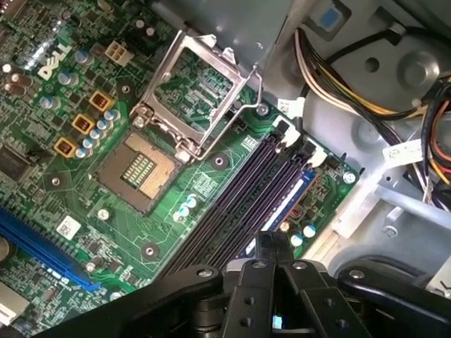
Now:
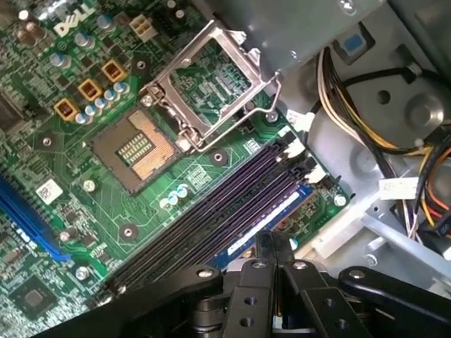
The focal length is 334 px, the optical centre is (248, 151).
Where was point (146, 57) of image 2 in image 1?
[128, 81]
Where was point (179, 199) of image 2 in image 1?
[191, 209]
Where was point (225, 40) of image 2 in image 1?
[197, 46]
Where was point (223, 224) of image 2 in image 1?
[238, 225]
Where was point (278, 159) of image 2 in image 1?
[277, 150]
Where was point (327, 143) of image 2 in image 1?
[325, 123]
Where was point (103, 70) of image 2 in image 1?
[91, 102]
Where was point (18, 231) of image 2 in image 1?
[49, 270]
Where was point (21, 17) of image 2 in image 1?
[5, 70]
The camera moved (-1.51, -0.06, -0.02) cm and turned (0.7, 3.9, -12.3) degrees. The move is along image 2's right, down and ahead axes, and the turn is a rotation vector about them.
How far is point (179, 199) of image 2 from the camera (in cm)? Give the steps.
Same point in image 1: (191, 209)
Lens distortion: small
Corrected for the turn = (191, 209) rotated by (-0.7, -3.9, 12.3) degrees = (156, 198)
Disparity in x = 156 - 179 = -23 px
Pixels from centre = 156 - 248 = -92 px
Depth = (focal length × move right - pixels from centre × move ahead) / disparity = (334 × (-1.51) - (-92) × (-0.02)) / (-23) = (-504.34 - 1.84) / (-23) = -506.18 / (-23) = 22.0 cm
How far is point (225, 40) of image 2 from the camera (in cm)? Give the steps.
Same point in image 1: (197, 46)
Lens distortion: small
Corrected for the turn = (197, 46) rotated by (-0.7, -3.9, 12.3) degrees = (197, 38)
Disparity in x = 197 - 225 = -28 px
Pixels from centre = 197 - 248 = -51 px
Depth = (focal length × move right - pixels from centre × move ahead) / disparity = (334 × (-1.51) - (-51) × (-0.02)) / (-28) = (-504.34 - 1.02) / (-28) = -505.36 / (-28) = 18.0 cm
